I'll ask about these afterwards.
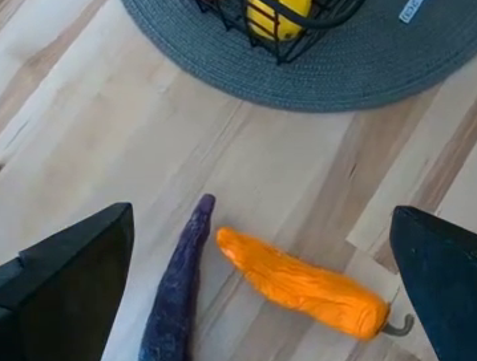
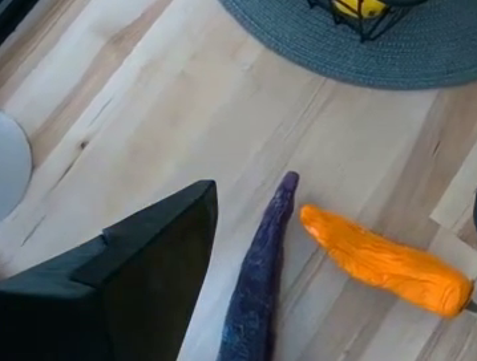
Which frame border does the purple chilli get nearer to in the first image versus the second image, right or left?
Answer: left
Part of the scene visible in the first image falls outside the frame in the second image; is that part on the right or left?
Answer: right
